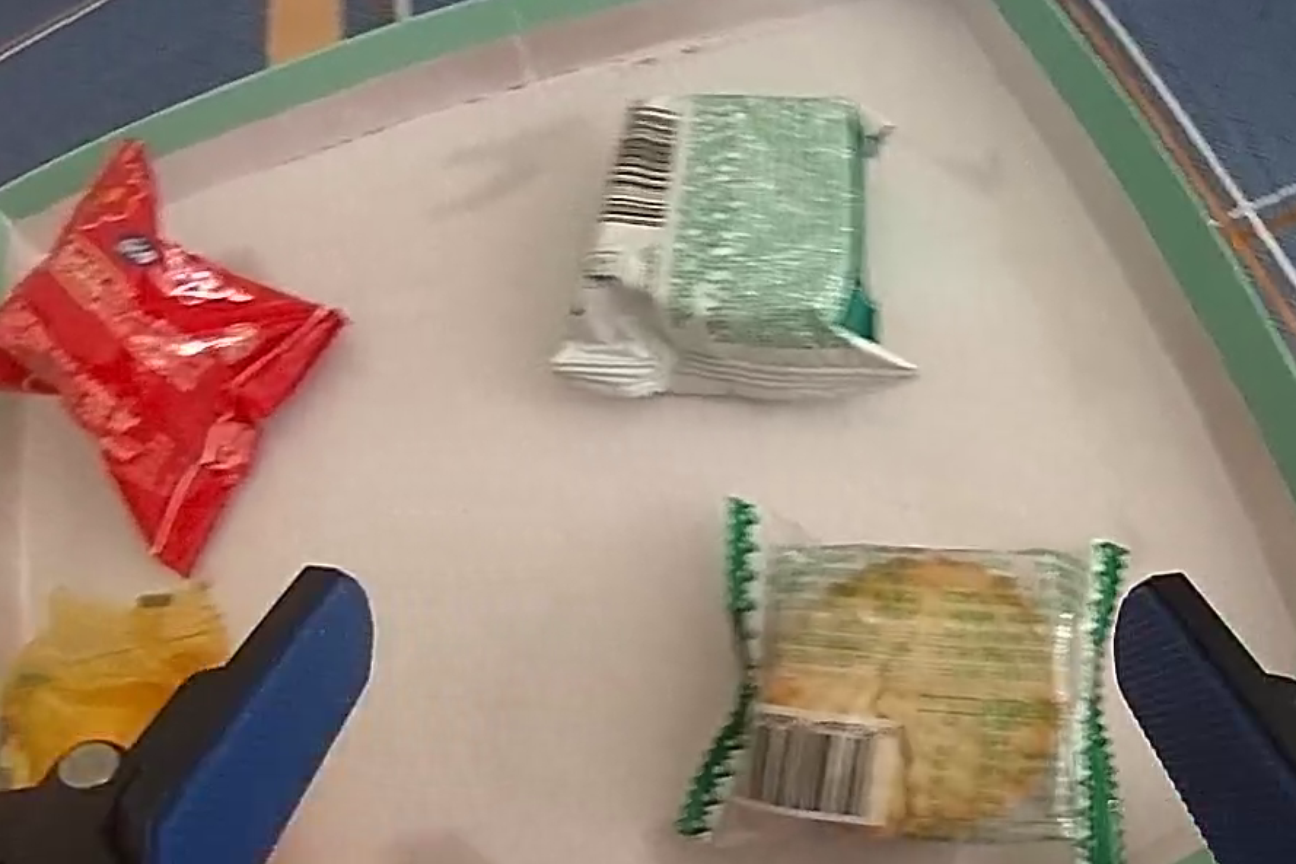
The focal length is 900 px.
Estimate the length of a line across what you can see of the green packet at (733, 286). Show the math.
Real span ~ 6.6 cm
Edge pixels: (731, 398), (738, 95)
Span in pixels = sqrt((738 - 731)**2 + (398 - 95)**2) = 303 px
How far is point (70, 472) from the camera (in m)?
0.181
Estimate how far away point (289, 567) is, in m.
0.171
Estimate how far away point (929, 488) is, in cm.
17.7
